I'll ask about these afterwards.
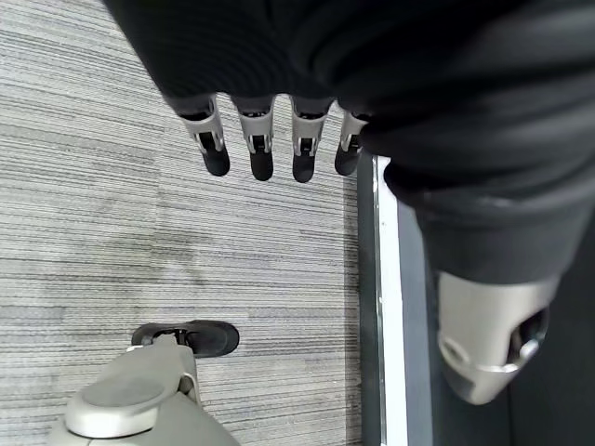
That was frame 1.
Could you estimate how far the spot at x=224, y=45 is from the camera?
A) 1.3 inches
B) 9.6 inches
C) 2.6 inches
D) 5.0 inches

C

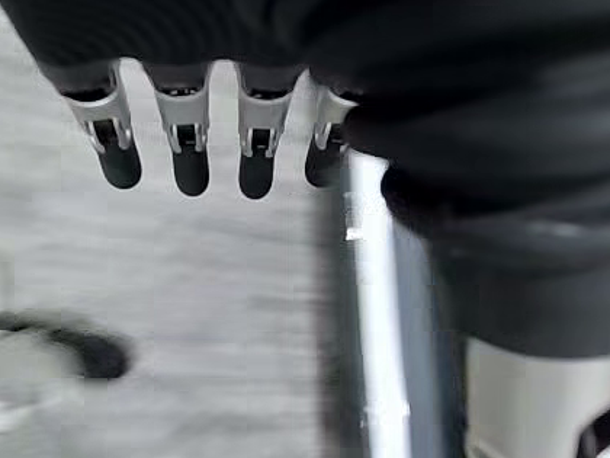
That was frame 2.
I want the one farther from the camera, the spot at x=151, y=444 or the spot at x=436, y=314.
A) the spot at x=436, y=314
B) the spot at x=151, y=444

A

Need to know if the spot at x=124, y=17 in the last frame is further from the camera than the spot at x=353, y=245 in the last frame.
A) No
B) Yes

A

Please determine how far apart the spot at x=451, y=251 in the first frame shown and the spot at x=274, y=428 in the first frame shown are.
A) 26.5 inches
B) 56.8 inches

A

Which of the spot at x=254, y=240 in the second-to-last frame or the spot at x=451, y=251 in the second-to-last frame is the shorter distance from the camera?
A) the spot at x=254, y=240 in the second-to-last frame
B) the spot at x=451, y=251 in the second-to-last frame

B

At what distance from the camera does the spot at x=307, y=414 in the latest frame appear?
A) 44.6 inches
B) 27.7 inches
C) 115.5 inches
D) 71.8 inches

B

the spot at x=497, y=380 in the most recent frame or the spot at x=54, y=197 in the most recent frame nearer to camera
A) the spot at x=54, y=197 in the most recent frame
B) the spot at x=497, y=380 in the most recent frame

B

